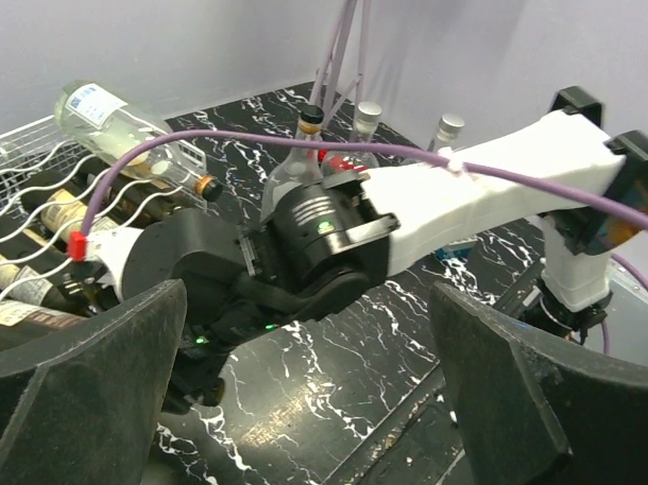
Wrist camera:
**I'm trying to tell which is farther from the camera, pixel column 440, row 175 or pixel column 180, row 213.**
Pixel column 440, row 175.

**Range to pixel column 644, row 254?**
I'd say 78.1 centimetres.

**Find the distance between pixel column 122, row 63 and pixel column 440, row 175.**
Around 68.5 centimetres.

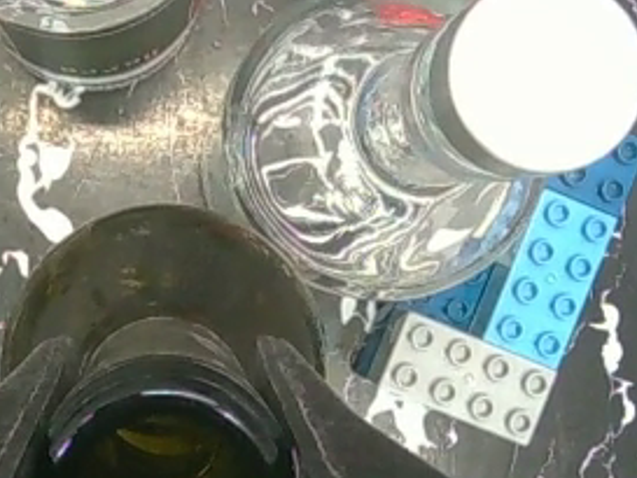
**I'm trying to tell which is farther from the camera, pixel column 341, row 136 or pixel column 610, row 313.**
Pixel column 610, row 313.

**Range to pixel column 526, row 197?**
I'd say 25.8 centimetres.

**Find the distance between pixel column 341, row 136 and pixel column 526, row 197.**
Around 6.1 centimetres.

